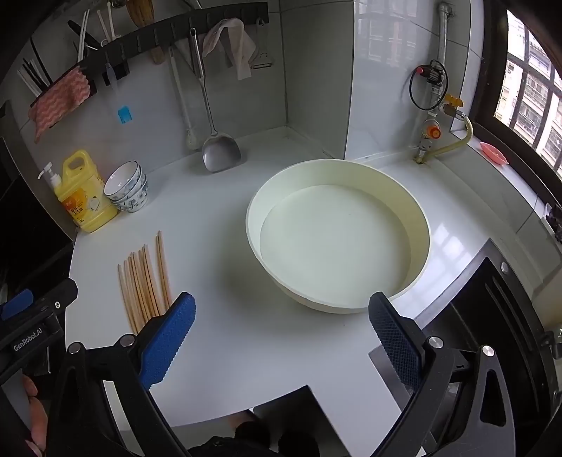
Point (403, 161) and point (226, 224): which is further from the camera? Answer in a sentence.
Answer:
Depth comparison of point (403, 161) and point (226, 224): the farther is point (403, 161).
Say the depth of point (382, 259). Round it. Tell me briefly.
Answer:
The camera's distance to point (382, 259) comes out to 13in.
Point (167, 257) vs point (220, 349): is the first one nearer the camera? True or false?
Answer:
False.
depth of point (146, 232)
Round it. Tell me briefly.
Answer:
From the lens, point (146, 232) is about 17in away.
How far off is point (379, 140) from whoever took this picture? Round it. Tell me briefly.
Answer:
The camera sees point (379, 140) at a depth of 18in.
